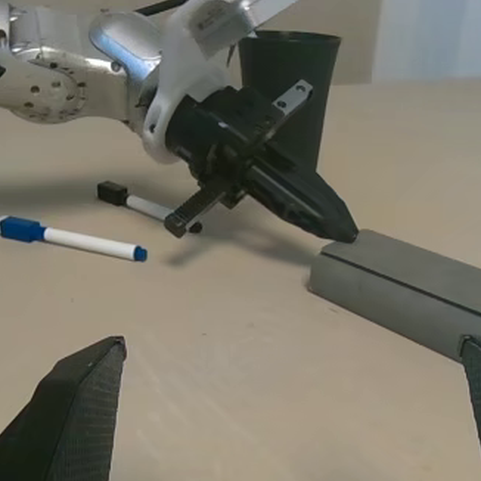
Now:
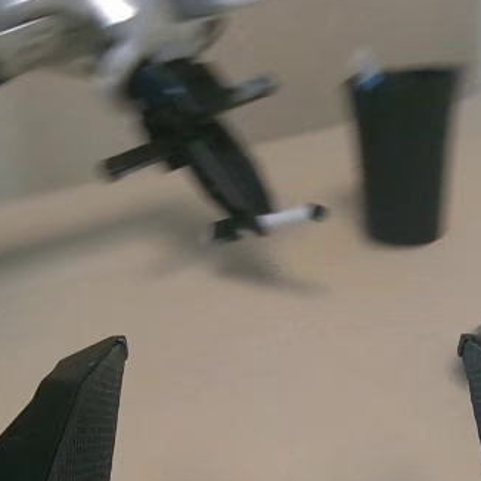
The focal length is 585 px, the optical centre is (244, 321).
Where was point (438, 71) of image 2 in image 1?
[326, 35]
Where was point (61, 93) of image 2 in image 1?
out of view
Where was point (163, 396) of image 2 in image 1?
[49, 283]
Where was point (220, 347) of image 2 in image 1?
[106, 250]
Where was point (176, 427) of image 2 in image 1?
[60, 307]
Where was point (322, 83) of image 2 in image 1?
hidden
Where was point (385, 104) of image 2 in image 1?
[276, 54]
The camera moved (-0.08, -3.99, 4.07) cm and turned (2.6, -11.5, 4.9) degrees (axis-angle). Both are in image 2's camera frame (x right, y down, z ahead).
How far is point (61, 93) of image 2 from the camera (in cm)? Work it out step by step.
In image 1: out of view, so can't triangulate
Depth: about 102.9 cm
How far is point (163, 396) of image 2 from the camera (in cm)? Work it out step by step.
In image 1: (49, 283)
Lens distortion: small
Corrected for the turn = (49, 283) rotated by (-2.6, 11.5, -4.9) degrees = (172, 322)
Shift in y = 322 - 396 = -74 px
Pixels from centre = 322 - 321 = 1 px
Depth = (focal length * move down - pixels from centre * move ahead) / shift = (585 * (-3.99) - 1 * 4.07) / (-74) = (-2334.15 - 4.07) / (-74) = -2338.22 / (-74) = 31.6 cm
